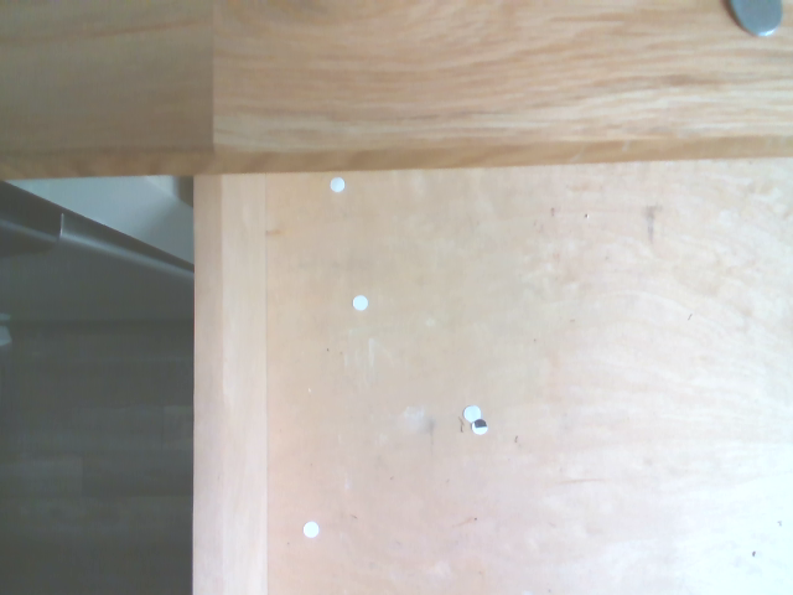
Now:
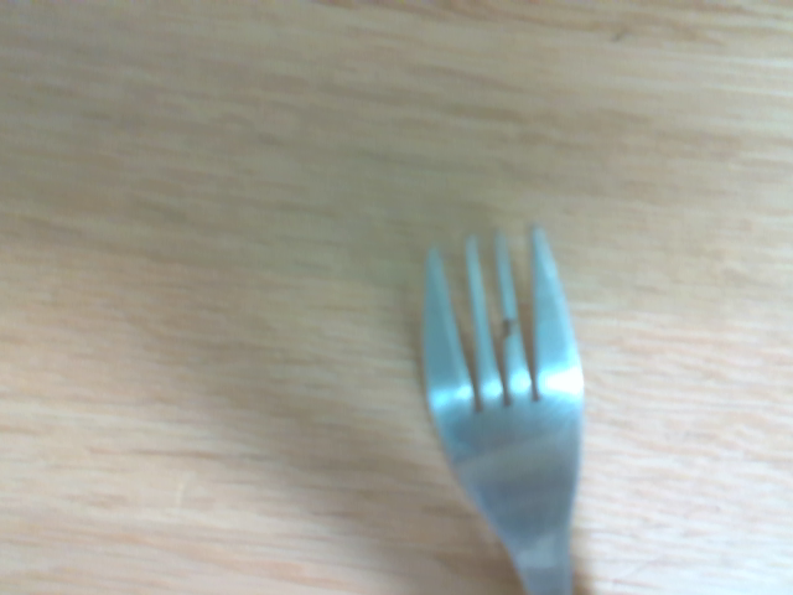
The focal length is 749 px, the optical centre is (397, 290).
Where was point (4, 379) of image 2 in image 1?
out of view
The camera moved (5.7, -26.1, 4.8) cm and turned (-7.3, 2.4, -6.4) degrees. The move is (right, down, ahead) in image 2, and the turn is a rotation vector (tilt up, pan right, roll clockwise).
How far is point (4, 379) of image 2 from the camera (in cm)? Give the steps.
In image 1: out of view, so can't triangulate
Estimated depth ≈ 14.5 cm
